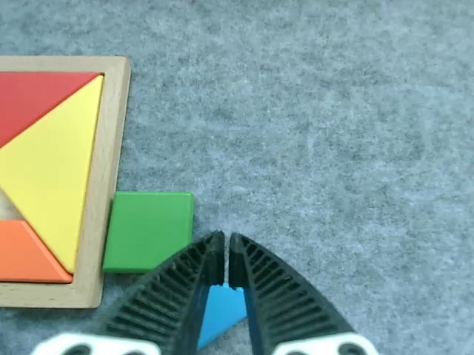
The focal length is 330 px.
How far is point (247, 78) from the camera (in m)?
0.177
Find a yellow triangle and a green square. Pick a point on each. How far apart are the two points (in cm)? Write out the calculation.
Yellow triangle: at (45, 162), depth ~ 15.3 cm
Green square: at (150, 227), depth ~ 14.5 cm
Offset across the image ~ 5.8 cm
Depth offset = 15.3 - 14.5 = 0.8 cm
Total distance = sqrt(offset across the image**2 + depth offset**2) = sqrt(5.8**2 + 0.8**2) = 5.9 cm
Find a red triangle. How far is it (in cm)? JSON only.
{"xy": [30, 94], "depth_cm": 16.3}
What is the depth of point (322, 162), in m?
0.163
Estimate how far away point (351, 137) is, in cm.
16.7
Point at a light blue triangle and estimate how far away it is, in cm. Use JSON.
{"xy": [226, 310], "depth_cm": 13.5}
